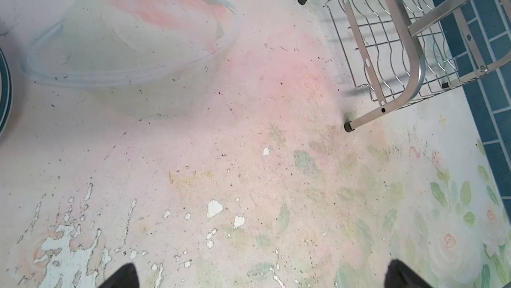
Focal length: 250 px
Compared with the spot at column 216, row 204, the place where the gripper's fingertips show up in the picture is lower.
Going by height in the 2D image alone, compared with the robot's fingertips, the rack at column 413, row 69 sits higher.
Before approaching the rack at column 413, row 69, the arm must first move 177 millimetres right and 6 millimetres up.
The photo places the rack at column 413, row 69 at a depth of 293 millimetres.
